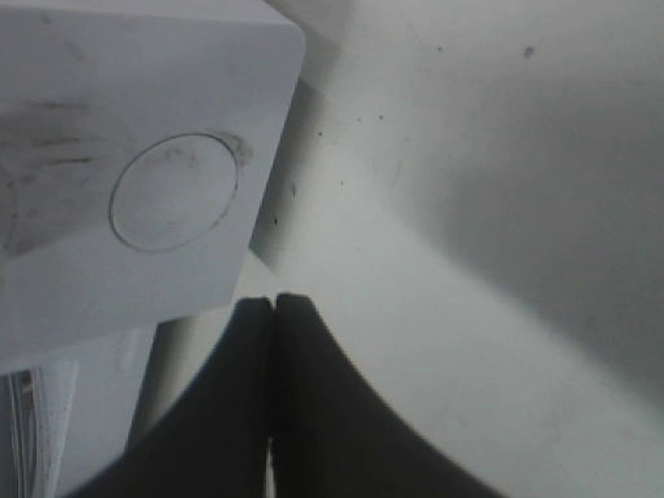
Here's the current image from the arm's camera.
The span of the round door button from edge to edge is 1.4 inches.
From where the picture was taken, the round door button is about 6.4 inches away.
